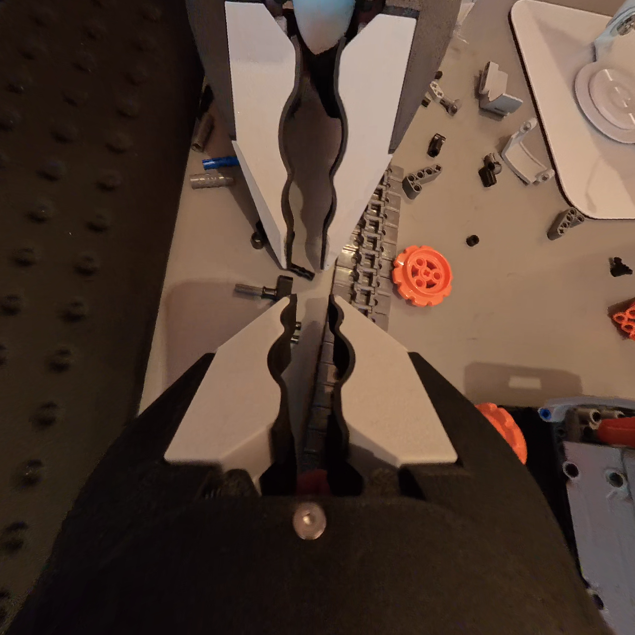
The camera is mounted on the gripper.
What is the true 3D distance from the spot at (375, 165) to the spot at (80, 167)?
139mm

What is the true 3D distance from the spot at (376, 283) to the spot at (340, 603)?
158mm

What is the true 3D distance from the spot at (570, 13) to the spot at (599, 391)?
364mm

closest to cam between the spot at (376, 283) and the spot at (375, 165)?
the spot at (375, 165)

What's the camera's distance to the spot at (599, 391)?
202mm

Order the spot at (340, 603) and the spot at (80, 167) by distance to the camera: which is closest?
the spot at (340, 603)

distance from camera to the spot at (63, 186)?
133mm

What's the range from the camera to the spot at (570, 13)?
291mm

